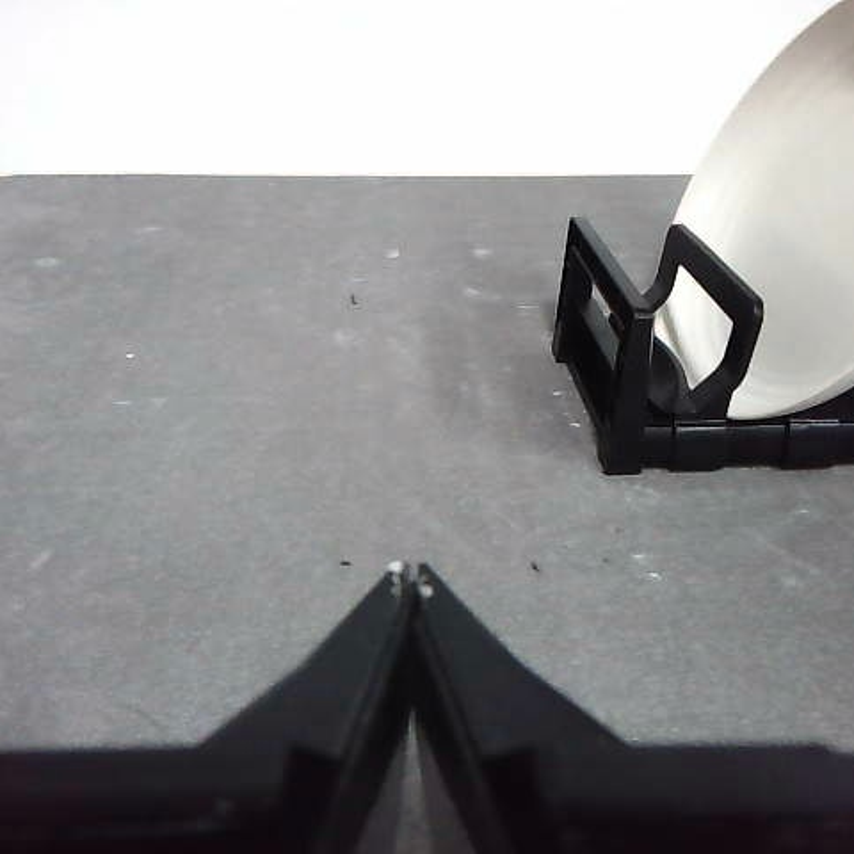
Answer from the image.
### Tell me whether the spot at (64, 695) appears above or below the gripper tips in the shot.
Below.

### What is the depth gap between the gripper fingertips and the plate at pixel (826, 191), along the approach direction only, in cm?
28.6 cm.

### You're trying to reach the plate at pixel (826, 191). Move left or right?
Right.

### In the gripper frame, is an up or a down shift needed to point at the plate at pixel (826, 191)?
Up.

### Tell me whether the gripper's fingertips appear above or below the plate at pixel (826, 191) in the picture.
Below.

